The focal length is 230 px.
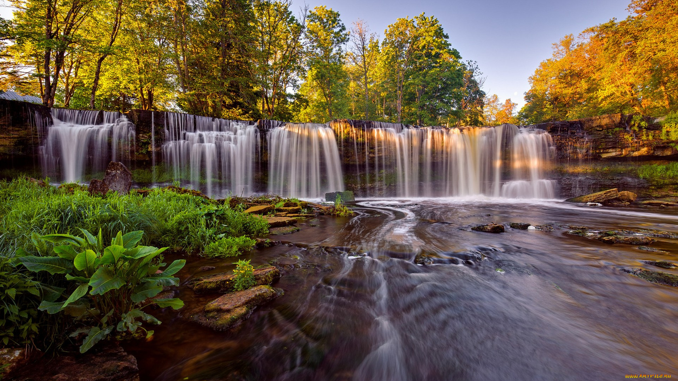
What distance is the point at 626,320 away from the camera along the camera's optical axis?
265 cm

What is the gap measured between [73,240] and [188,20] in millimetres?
20955

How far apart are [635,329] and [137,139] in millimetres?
18549

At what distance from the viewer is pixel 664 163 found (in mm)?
15406

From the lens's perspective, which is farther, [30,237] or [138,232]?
[30,237]

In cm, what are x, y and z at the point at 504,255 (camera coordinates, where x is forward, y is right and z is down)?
(470, 335, 132)

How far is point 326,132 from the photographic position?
16516mm

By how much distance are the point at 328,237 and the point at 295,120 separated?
87.0 feet

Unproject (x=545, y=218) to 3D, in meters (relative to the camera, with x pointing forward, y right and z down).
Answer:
(9.01, 8.02, 1.10)

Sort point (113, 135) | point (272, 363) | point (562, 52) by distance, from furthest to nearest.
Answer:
point (562, 52), point (113, 135), point (272, 363)

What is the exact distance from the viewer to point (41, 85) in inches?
753

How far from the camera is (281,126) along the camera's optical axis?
51.5 feet

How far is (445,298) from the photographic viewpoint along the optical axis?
319 cm

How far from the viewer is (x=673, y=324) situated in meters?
2.56

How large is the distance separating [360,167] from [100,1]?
67.9 ft

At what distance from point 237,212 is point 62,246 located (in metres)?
3.90

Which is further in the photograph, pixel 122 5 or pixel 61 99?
pixel 61 99

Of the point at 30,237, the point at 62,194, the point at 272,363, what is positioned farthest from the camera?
the point at 62,194

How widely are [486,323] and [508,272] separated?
1804mm

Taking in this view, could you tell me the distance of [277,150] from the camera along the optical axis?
51.2 feet

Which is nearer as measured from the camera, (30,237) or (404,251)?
(30,237)

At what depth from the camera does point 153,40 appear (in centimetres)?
1838

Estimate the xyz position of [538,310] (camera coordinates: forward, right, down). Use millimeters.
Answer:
(2883, 2480, 1496)
